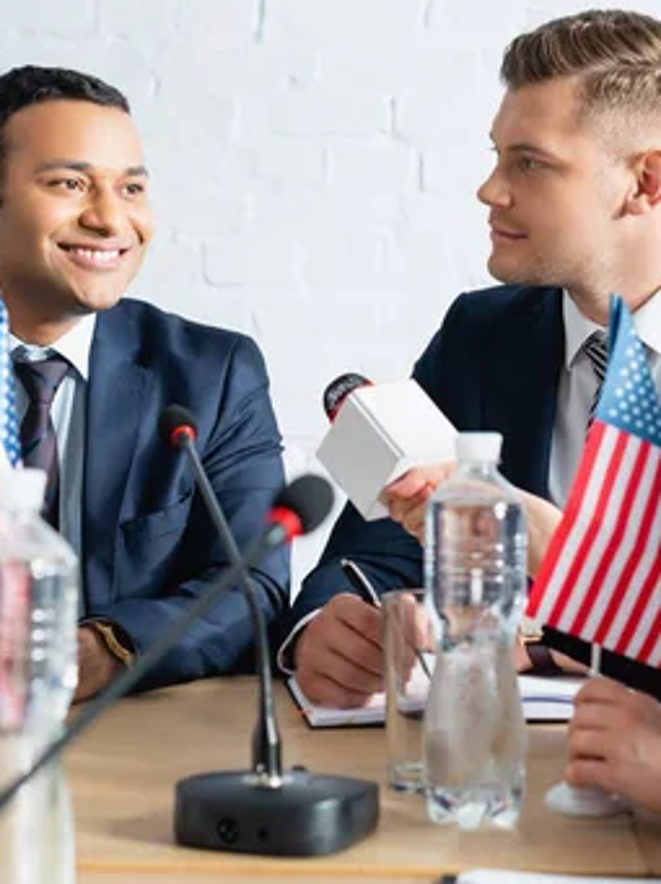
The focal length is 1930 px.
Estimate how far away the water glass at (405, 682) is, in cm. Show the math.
Opposite edges: (405, 593), (408, 795)
Actual size across the view ≈ 16.5 cm
Size in pixels = sqrt((408 - 405)^2 + (795 - 593)^2) = 202 px
Depth = focal length * actual size / size in pixels = 1930 * 16.5 / 202 = 157.6 cm
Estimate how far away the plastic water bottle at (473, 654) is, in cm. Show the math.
Opposite edges: (475, 432), (473, 829)
Actual size across the view ≈ 31.2 cm
Size in pixels = sqrt((475 - 473)^2 + (829 - 432)^2) = 397 px
Depth = focal length * actual size / size in pixels = 1930 * 31.2 / 397 = 151.7 cm
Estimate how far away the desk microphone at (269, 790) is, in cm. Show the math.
Opposite edges: (190, 415), (201, 851)
Actual size across the view ≈ 31.6 cm
Size in pixels = sqrt((201 - 190)^2 + (851 - 415)^2) = 436 px
Depth = focal length * actual size / size in pixels = 1930 * 31.6 / 436 = 139.9 cm
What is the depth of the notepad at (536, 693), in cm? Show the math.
Opposite edges: (292, 699), (576, 691)
Actual size across the view ≈ 27.7 cm
Size in pixels = sqrt((576 - 292)^2 + (699 - 691)^2) = 284 px
Depth = focal length * actual size / size in pixels = 1930 * 27.7 / 284 = 188.2 cm
